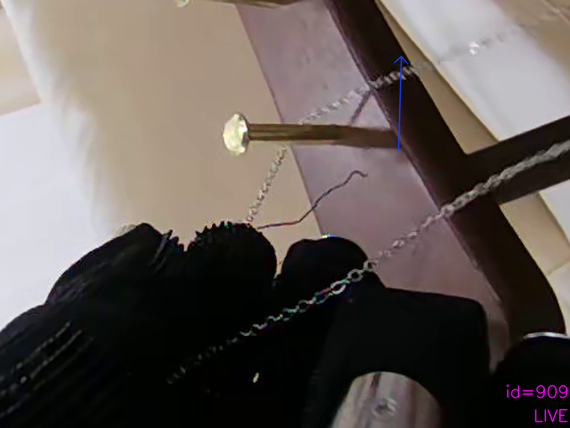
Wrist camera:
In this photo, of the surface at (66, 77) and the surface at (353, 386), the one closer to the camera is the surface at (353, 386).
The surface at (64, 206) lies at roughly 13.8 inches from the camera.
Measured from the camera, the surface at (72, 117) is 14.3 inches away.
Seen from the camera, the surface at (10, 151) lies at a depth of 14.0 inches.
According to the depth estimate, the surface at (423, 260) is 5.4 inches from the camera.
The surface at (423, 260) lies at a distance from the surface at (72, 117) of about 10.9 inches.
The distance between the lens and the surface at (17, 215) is 13.6 inches.
